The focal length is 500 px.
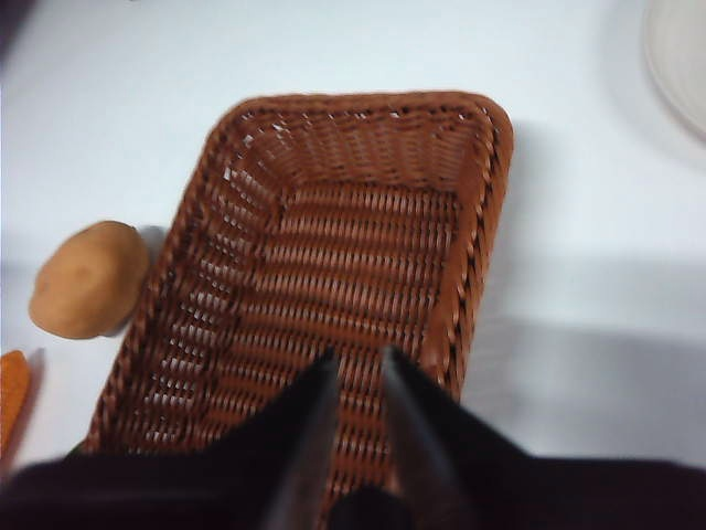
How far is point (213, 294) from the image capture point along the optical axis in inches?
12.82

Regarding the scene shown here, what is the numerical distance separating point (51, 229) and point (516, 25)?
1.425 ft

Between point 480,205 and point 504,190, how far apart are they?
0.02 metres

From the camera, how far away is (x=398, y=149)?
307 mm

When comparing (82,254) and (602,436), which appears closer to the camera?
(602,436)

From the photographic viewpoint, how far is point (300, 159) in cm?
34.9

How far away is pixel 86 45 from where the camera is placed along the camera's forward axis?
0.56 meters

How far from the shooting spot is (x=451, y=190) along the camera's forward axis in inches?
12.64

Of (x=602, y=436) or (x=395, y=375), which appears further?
(x=602, y=436)

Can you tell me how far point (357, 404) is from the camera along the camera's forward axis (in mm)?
290

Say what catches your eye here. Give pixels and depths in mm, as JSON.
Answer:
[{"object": "basket", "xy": [353, 105], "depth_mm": 291}]

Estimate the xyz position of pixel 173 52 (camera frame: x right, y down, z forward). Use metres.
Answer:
(-0.187, -0.210, 0.497)

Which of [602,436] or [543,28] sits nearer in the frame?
[602,436]

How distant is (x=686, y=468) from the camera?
5.8cm

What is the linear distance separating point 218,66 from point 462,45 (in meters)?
0.23

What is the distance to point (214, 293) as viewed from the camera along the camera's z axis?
32.6cm

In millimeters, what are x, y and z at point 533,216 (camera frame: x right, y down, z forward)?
(103, -28, 300)

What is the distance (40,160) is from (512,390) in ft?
1.66
